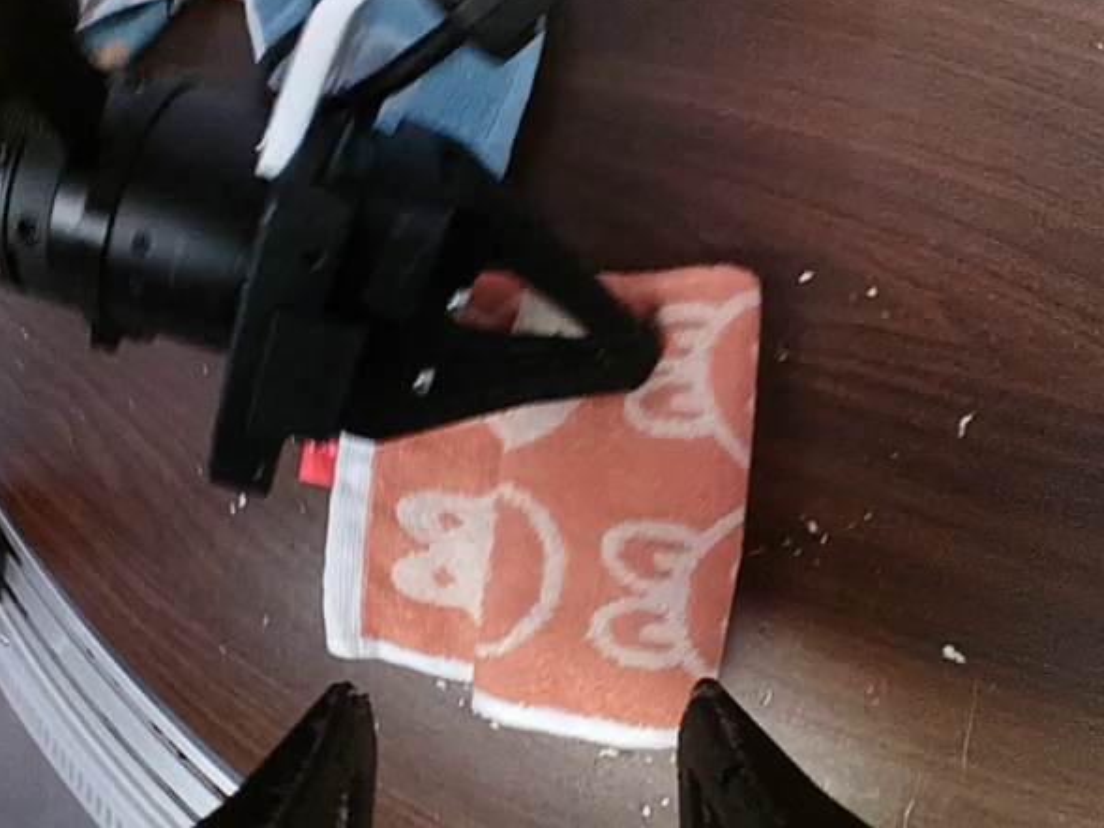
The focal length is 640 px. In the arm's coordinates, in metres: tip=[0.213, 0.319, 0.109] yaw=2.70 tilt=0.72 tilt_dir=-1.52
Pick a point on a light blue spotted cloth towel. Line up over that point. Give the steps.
Light blue spotted cloth towel: at (473, 98)
Where the gripper would land: (621, 637)
Error right in the picture ≈ -0.054 m
Error up in the picture ≈ 0.189 m
Picture right, in the arm's axes = (cos(yaw), sin(yaw)) = (cos(2.70), sin(2.70)) = (-0.904, 0.427)
Picture up, in the arm's axes = (-sin(yaw), cos(yaw)) = (-0.427, -0.904)
Move = error right × picture right + error up × picture up = -0.054 × (-0.904, 0.427) + 0.189 × (-0.427, -0.904) = (-0.032, -0.194) m
New position = tip + move = (0.213, 0.319) + (-0.032, -0.194) = (0.181, 0.125) m
Length of the move = √((-0.032)² + (-0.194)²) = 0.197 m
Lined up already (within 0.02 m)? 0.197 ≥ 0.02, so no
